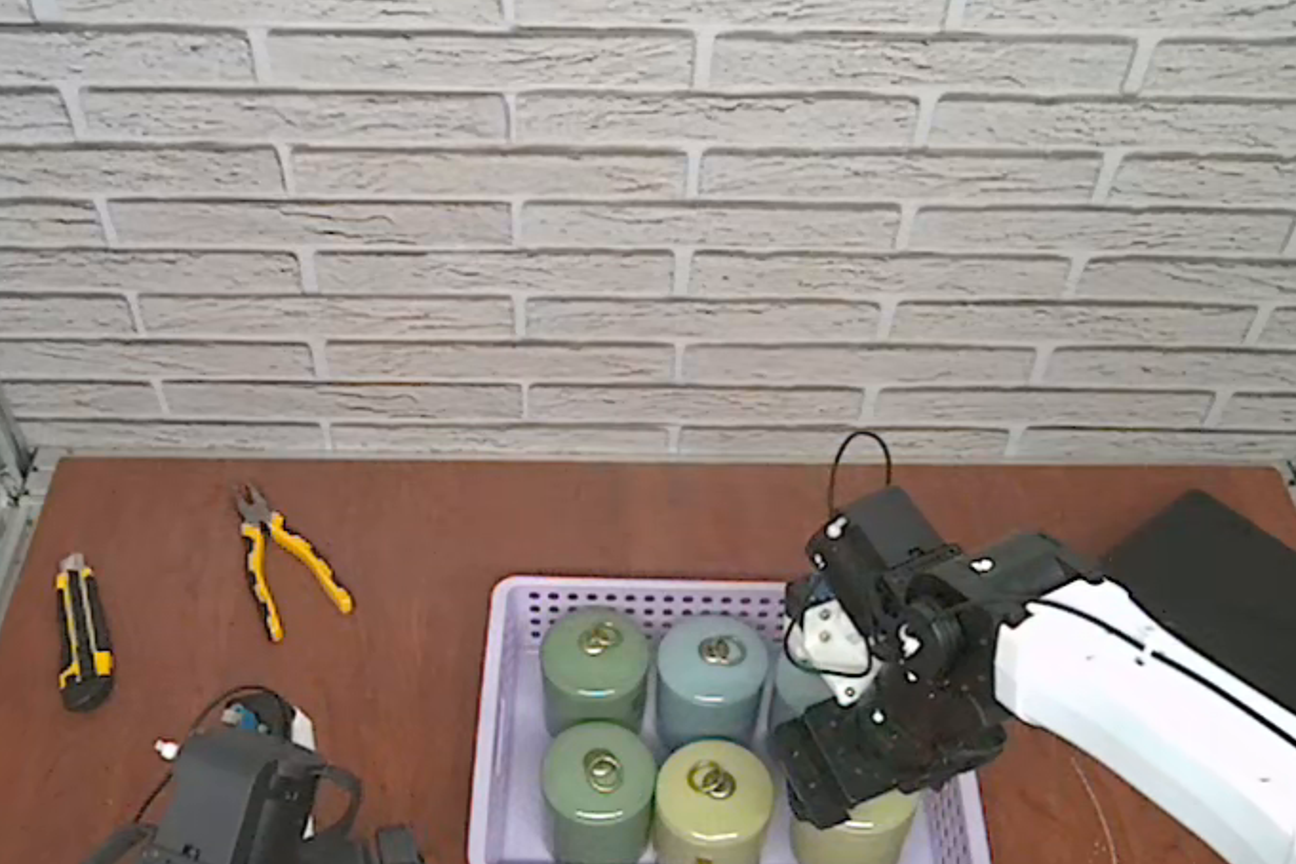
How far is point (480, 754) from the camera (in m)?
0.943
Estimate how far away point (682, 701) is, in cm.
98.8
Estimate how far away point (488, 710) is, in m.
0.967
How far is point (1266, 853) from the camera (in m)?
0.530
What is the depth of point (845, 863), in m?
0.934
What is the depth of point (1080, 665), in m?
0.604
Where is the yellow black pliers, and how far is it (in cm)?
(261, 524), 116.3 cm
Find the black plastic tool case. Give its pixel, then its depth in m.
(1291, 604), 1.071 m
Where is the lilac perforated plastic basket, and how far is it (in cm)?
(632, 773), 92.9 cm
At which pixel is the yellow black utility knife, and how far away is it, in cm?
(86, 670), 106.8 cm
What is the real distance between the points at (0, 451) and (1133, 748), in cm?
101.4
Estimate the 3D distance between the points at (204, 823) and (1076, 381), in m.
0.889
